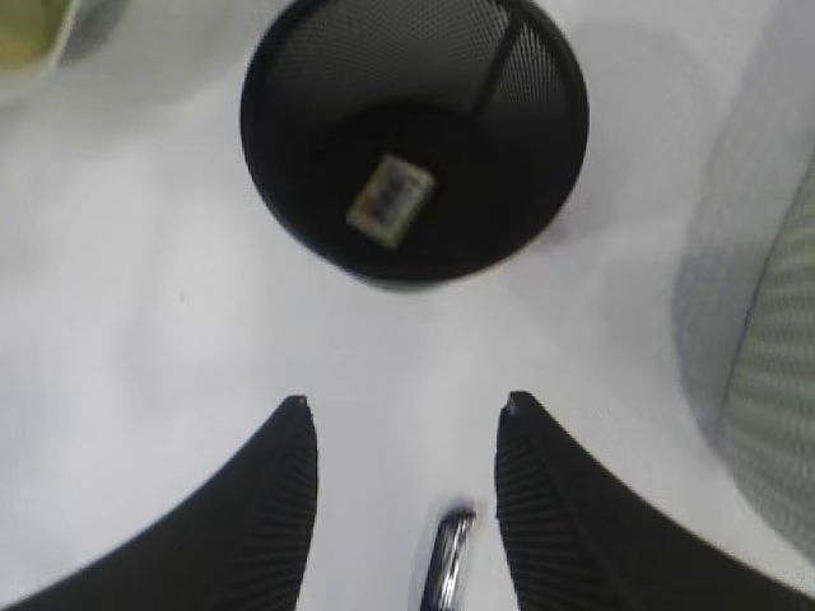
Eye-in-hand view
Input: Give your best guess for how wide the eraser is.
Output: 0.023 m
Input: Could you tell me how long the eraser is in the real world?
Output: 0.032 m
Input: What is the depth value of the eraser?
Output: 0.240 m
